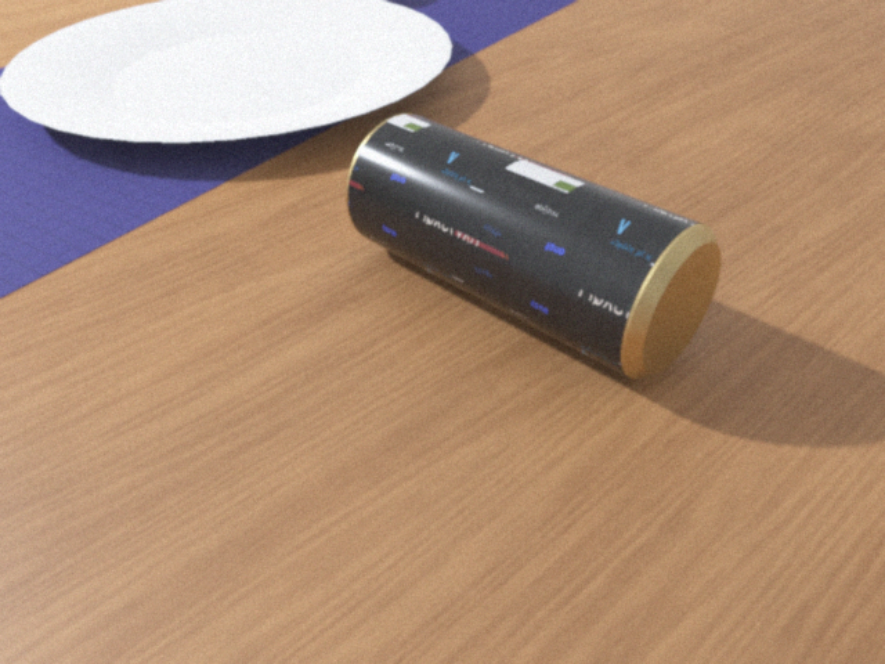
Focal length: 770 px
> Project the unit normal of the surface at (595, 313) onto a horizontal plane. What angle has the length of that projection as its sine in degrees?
79 deg.
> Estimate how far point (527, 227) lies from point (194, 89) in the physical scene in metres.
0.292 meters.
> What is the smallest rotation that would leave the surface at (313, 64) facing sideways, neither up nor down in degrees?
90 deg.
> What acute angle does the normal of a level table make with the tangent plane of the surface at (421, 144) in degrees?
72 deg.
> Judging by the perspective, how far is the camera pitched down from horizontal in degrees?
38 deg.
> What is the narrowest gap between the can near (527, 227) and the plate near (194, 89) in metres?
0.076 meters.
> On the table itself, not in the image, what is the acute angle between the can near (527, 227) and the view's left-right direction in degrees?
44 deg.
